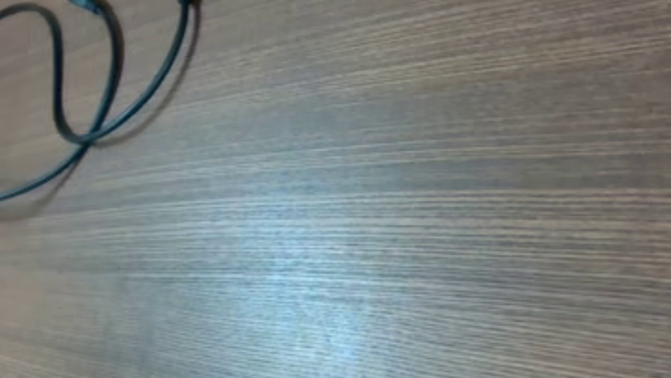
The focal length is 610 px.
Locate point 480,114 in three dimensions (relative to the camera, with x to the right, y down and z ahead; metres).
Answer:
(0.062, -0.032, 0.270)

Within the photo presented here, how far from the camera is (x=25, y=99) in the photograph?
0.492 metres

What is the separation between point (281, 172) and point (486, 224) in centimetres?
11.4

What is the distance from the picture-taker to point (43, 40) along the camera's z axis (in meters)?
0.509

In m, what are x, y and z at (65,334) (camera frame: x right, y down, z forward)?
(-0.173, 0.093, 0.368)

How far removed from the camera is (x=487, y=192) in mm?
256

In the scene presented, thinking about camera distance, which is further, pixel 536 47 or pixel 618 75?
pixel 536 47

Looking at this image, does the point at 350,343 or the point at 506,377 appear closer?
the point at 506,377

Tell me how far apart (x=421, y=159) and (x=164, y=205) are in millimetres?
165

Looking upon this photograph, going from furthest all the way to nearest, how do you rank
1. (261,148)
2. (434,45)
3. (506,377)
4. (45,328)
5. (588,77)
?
(45,328) → (261,148) → (434,45) → (588,77) → (506,377)

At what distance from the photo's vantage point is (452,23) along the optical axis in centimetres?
29.4

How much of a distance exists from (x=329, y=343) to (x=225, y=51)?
19.8 cm

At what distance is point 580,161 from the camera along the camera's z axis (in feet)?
0.791

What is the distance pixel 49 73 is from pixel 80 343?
0.793ft

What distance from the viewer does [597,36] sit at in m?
0.255

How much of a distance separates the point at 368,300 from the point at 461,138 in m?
0.082

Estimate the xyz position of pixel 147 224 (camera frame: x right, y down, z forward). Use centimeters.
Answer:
(-11.5, 2.2, 36.1)

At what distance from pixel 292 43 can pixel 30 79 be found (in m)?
0.280

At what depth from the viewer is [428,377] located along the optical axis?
24.2cm

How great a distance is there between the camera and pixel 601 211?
0.757ft

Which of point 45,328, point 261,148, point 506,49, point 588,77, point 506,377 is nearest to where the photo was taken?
point 506,377

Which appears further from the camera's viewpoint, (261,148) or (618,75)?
(261,148)

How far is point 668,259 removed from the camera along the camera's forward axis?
0.214m
